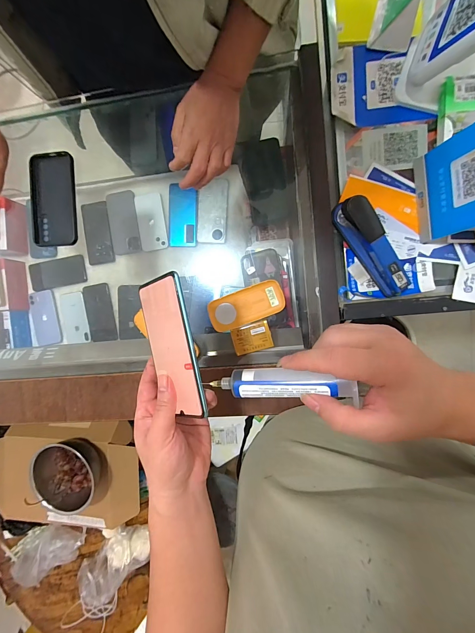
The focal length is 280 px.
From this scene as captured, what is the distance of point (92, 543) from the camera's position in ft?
2.95

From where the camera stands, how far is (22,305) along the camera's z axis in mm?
762

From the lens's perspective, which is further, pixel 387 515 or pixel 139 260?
pixel 139 260

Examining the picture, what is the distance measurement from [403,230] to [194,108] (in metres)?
0.35

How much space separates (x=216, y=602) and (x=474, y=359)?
1379 mm

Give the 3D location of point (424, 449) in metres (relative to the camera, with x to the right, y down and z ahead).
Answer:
(0.196, 0.140, 0.297)

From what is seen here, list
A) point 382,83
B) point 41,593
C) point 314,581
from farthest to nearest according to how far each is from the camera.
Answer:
point 41,593
point 382,83
point 314,581

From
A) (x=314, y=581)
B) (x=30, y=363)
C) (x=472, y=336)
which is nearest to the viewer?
(x=314, y=581)

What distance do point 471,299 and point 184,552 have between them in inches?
18.81

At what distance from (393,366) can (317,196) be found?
1.040 feet

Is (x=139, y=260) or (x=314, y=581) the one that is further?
(x=139, y=260)

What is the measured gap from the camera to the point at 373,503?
0.789 feet

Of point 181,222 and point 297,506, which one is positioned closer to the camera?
point 297,506

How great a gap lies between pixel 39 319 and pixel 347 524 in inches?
34.44

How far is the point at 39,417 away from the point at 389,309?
2.012 ft

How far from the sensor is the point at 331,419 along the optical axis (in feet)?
0.71

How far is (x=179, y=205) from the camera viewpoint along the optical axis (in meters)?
0.72

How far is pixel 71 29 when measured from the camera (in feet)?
1.98

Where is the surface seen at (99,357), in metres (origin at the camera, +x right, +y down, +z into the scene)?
(-0.252, 0.074, 0.516)

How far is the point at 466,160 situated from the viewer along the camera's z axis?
34.4 cm

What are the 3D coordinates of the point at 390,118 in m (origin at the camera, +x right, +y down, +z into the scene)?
(0.227, -0.294, 0.419)

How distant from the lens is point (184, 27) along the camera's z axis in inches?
12.59

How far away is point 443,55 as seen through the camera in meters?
0.33
